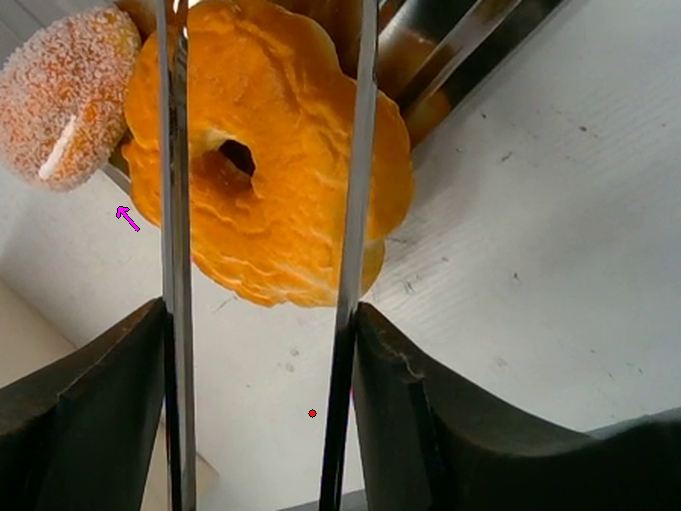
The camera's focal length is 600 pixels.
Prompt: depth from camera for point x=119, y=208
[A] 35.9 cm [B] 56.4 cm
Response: [A] 35.9 cm

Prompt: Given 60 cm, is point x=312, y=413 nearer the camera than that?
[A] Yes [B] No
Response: [A] Yes

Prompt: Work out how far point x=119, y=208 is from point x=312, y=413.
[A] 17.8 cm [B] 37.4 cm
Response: [A] 17.8 cm

